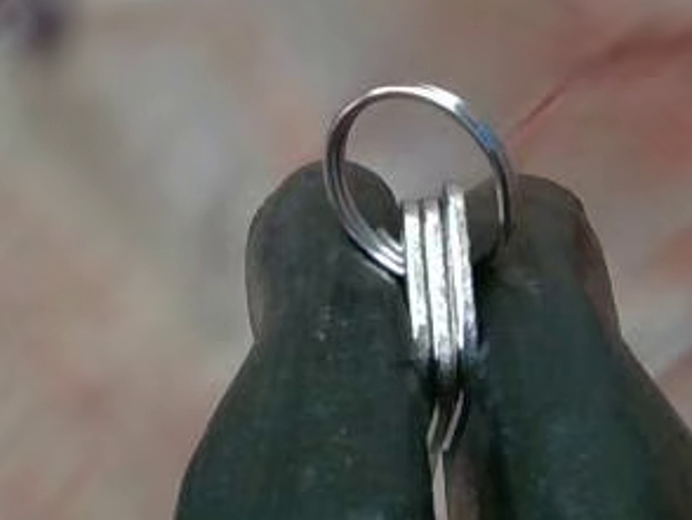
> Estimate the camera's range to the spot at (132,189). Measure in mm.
382
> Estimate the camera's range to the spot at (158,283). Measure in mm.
401
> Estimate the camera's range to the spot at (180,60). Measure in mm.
327
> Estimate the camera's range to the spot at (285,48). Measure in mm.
292
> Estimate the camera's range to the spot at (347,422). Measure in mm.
64
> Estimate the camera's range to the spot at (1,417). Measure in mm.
591
